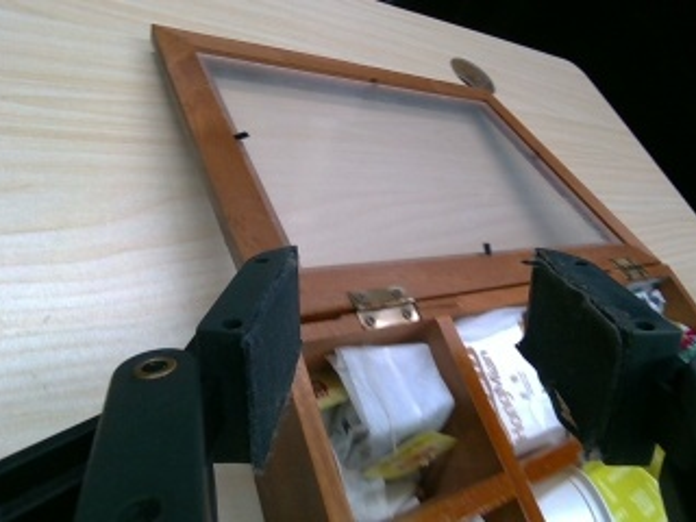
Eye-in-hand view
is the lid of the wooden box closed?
no, the lid is open and lying back on the table.

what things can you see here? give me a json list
["wooden box with compartments", "clear-panelled lid", "metal hinges", "packets", "light wood table", "black gripper fingers"]

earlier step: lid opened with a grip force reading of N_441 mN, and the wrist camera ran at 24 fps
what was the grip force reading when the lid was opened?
N_441 mN

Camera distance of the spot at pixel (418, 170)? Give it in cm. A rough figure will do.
31 cm

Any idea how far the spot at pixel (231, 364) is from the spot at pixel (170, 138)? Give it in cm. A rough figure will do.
19 cm

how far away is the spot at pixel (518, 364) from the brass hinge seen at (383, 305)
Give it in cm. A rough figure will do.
7 cm

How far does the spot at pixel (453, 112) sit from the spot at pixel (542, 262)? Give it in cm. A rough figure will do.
30 cm

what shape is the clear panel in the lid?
the clear panel is rectangular.

